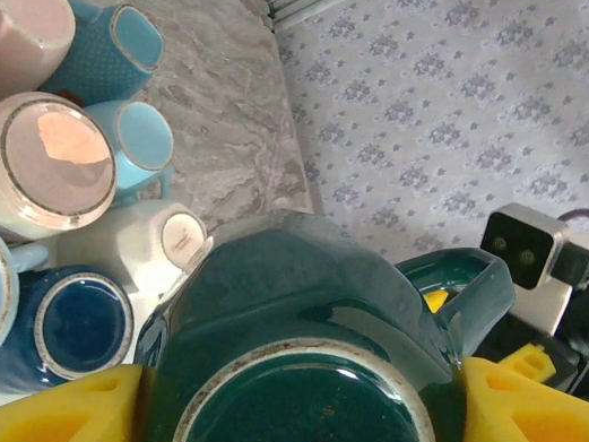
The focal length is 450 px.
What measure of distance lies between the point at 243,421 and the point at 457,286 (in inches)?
4.37

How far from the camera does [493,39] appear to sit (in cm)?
67.9

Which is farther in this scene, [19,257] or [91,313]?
[91,313]

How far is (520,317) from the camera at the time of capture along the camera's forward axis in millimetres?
276

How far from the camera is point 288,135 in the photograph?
751mm

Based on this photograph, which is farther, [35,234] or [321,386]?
[35,234]

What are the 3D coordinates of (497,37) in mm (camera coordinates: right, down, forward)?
(310, -279, 676)

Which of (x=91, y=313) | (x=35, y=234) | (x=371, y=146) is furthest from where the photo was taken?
(x=371, y=146)

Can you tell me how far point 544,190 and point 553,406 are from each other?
0.69 metres

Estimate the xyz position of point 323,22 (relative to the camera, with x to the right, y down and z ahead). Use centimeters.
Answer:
(5.3, -36.3, 81.0)

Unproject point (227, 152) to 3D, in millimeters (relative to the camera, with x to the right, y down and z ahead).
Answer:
(-90, -93, 599)

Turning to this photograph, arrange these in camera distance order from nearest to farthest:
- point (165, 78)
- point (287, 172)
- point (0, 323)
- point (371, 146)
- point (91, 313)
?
1. point (0, 323)
2. point (91, 313)
3. point (165, 78)
4. point (287, 172)
5. point (371, 146)

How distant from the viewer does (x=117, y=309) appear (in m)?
0.31

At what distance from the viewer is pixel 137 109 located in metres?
0.34

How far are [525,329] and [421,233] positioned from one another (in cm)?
50.5

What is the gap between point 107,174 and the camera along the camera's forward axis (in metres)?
0.29

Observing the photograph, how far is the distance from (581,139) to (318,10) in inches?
19.20

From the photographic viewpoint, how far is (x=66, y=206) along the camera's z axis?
0.854 feet

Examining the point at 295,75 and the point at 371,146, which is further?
the point at 295,75

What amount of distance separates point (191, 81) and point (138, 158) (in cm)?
26.7

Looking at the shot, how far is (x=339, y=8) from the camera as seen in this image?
792mm

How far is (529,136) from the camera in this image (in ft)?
2.20

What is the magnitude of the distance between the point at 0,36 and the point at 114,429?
29.1 cm
